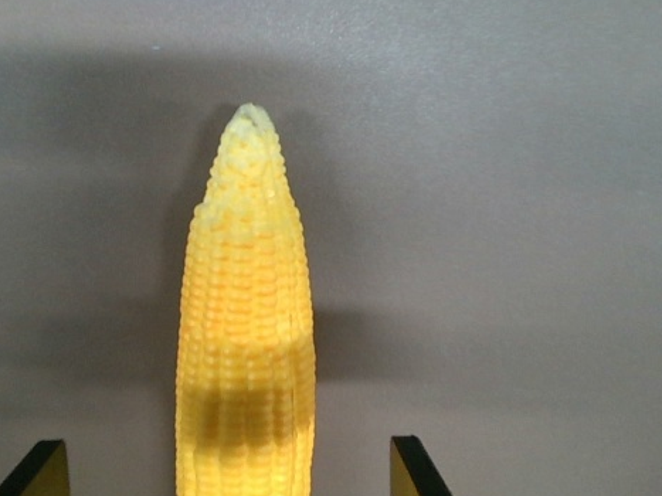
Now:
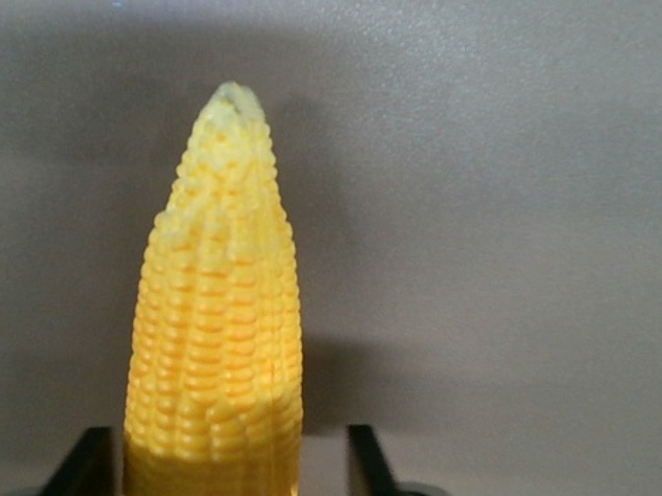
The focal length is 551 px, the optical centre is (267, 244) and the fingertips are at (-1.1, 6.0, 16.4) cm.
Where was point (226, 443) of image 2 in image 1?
[258, 375]
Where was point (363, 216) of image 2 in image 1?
[354, 201]
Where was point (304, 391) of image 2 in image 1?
[315, 341]
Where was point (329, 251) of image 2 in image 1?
[328, 230]
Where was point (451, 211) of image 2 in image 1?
[424, 194]
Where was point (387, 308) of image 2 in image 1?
[378, 274]
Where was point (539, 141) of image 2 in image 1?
[489, 134]
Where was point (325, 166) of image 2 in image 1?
[322, 163]
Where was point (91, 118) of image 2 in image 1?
[137, 135]
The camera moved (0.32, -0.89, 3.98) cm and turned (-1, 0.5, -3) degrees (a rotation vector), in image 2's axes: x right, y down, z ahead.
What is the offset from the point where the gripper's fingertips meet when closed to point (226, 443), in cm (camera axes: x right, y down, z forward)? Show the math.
Same point in image 1: (258, 375)
Lens distortion: small
With the camera's turn undone = (258, 375) rotated by (1, -0.5, 3) degrees = (247, 364)
Shift in y = 364 − 443 = -79 px
Pixels from centre = 364 − 244 = 120 px
Depth = (focal length × move down − pixels from centre × move ahead) ÷ shift = (551 × (-0.89) − 120 × 3.98) ÷ (-79) = (-490.39 − 477.6) ÷ (-79) = -967.99 ÷ (-79) = 12.3 cm
Right of the camera = (x − centre x) × depth ÷ focal length = (226 − 267) × 12.3 ÷ 551 = -0.9 cm
Down from the camera = (y − centre y) × depth ÷ focal length = (443 − 244) × 12.3 ÷ 551 = 4.4 cm
From the fingertips = (right, down, depth) − fingertips = (-0.9, 4.4, 12.3) − (-1.1, 6.0, 16.4) = (0.2, -1.6, -4.1) cm
Between the fingers? no
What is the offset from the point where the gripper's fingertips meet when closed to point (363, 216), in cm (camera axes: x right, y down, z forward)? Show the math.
Same point in image 1: (354, 201)
Lens distortion: small
With the camera's turn undone = (354, 201) rotated by (1, -0.5, 3) degrees = (352, 196)
Shift in y = 196 − 216 = -20 px
Pixels from centre = 196 − 244 = -48 px
Depth = (focal length × move down − pixels from centre × move ahead) ÷ shift = (551 × (-0.89) − (-48) × 3.98) ÷ (-20) = (-490.39 − (-191.04)) ÷ (-20) = -299.35 ÷ (-20) = 15.0 cm
Right of the camera = (x − centre x) × depth ÷ focal length = (363 − 267) × 15.0 ÷ 551 = 2.6 cm
Down from the camera = (y − centre y) × depth ÷ focal length = (216 − 244) × 15.0 ÷ 551 = -0.8 cm
From the fingertips = (right, down, depth) − fingertips = (2.6, -0.8, 15.0) − (-1.1, 6.0, 16.4) = (3.7, -6.8, -1.4) cm
Between the fingers? no
